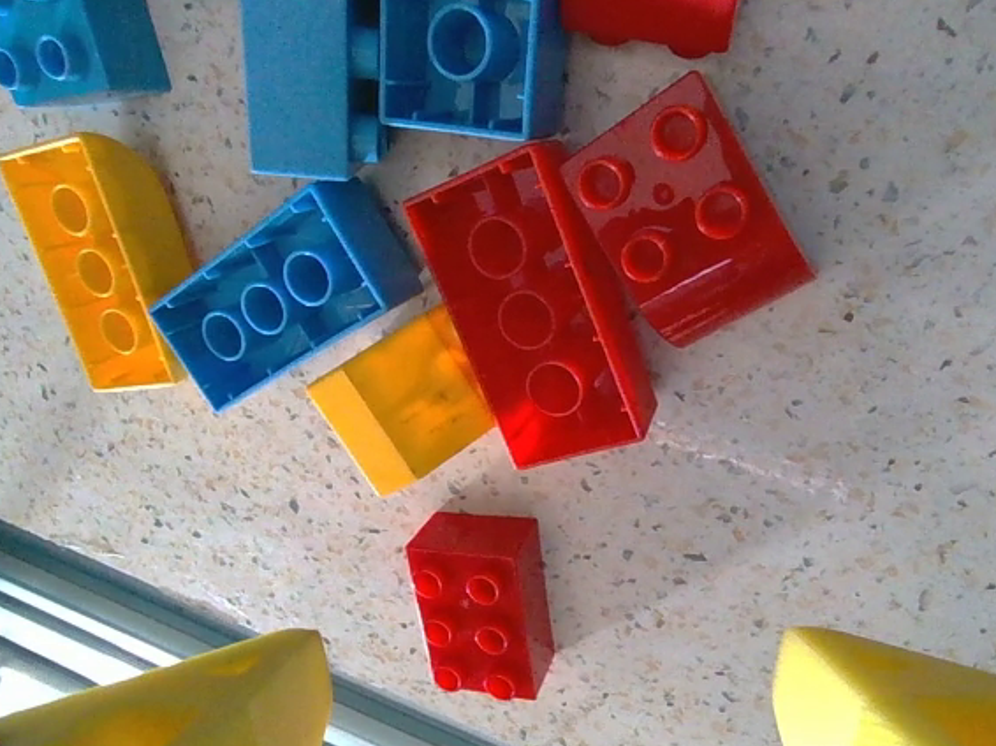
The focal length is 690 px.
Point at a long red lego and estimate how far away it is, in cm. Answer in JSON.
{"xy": [530, 303], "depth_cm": 14.3}
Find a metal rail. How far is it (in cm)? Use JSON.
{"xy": [80, 630], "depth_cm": 29.2}
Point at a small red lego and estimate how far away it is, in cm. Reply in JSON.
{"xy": [481, 602], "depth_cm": 17.7}
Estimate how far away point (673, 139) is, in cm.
12.5
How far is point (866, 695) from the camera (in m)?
0.07
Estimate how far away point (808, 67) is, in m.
0.13
